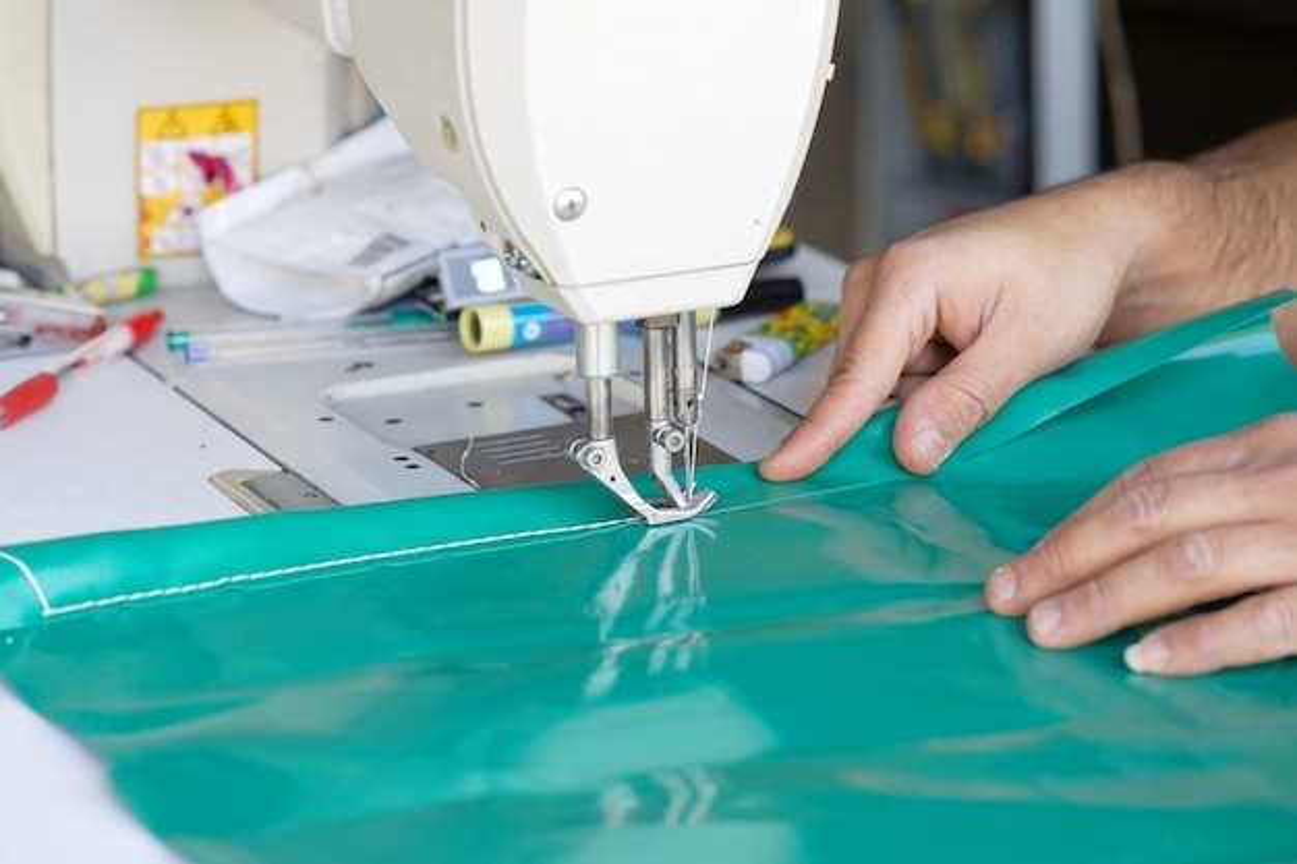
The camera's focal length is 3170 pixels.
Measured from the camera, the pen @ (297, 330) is one hundred eight centimetres away.
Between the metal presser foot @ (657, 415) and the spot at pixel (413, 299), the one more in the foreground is the metal presser foot @ (657, 415).
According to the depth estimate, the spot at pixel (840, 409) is ninety-three centimetres from the camera.
